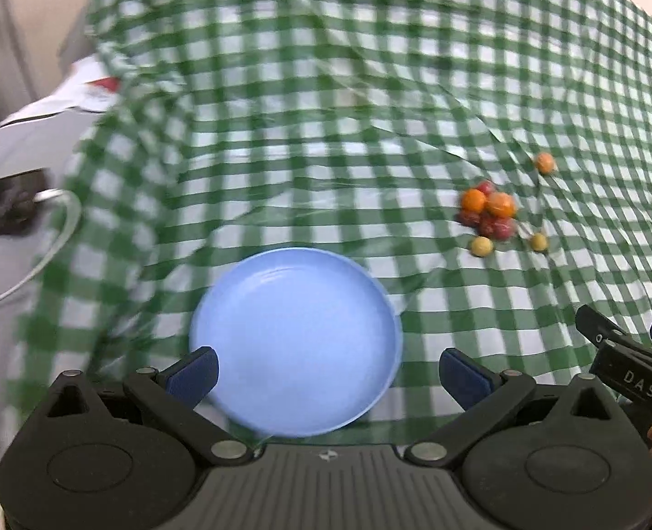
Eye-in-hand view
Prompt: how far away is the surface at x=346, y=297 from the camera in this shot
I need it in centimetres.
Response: 35.7 cm

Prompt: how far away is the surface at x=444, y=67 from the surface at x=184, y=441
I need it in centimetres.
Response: 67.2 cm

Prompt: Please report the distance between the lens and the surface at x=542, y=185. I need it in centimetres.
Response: 49.1 cm

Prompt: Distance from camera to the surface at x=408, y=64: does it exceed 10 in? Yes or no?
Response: Yes

